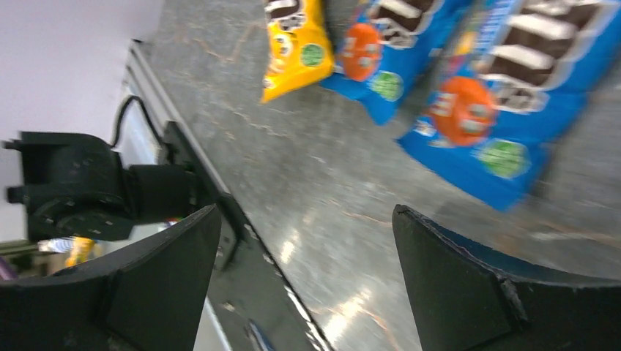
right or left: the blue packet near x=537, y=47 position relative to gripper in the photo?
right
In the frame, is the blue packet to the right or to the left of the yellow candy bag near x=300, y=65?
right
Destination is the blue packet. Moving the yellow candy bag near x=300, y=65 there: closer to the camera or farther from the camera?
closer
